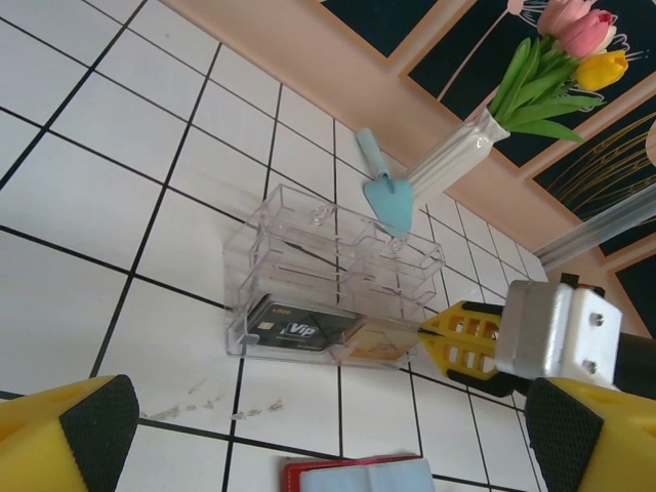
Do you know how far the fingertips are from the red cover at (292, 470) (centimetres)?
23.5 centimetres
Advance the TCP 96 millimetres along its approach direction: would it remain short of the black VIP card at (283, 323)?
yes
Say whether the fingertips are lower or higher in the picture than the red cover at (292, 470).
higher
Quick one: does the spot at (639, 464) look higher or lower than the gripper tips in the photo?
lower
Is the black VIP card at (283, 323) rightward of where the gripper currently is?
no
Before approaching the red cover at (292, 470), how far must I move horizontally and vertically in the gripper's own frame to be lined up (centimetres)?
left by 2.6 centimetres, then down by 20.1 centimetres
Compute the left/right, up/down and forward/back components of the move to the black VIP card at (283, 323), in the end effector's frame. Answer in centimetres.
left by 3.6 centimetres, then down by 12.4 centimetres, then forward by 19.3 centimetres
